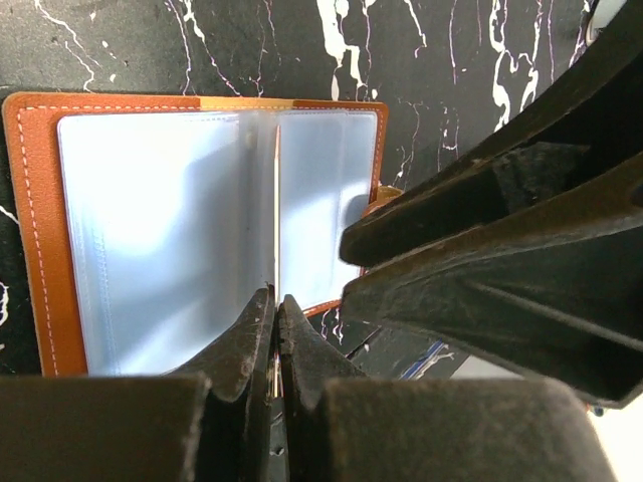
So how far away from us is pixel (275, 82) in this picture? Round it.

It's 17 centimetres away.

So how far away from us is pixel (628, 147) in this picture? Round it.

It's 13 centimetres away.

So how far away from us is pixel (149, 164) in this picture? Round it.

It's 13 centimetres away.

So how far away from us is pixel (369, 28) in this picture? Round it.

It's 19 centimetres away.

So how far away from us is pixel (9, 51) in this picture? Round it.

It's 10 centimetres away.

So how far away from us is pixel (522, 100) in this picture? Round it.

It's 33 centimetres away.

